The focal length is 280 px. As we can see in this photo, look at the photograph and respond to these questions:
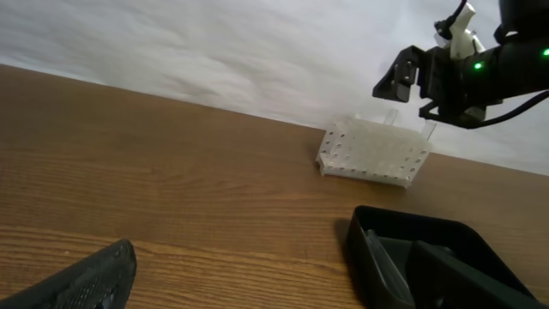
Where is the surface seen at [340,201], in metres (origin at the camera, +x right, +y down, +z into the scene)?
(0.112, 0.072, 0.437)

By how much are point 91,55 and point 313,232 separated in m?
0.545

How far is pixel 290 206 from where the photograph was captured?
1.297 ft

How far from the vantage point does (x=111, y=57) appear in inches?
21.85

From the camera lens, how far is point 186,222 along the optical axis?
0.325 metres

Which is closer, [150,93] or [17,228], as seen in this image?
[17,228]

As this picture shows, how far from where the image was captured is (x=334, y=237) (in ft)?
1.196

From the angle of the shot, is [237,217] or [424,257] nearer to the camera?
[424,257]

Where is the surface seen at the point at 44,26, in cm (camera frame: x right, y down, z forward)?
(-42.5, -24.4, 51.9)

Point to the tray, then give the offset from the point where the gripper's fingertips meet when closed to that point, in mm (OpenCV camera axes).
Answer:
(407, 225), offset (186, 59, 278)

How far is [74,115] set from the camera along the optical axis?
0.456m

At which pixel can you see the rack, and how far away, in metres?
(373, 154), 0.482 metres

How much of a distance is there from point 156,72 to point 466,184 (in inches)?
27.88

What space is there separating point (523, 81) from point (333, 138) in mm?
247

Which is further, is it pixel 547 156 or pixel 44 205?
pixel 547 156

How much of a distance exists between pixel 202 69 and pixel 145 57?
11.4 cm

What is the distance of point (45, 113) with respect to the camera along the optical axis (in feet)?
1.446

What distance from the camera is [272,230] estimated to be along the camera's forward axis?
0.347m

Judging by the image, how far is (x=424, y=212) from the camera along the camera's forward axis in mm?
469
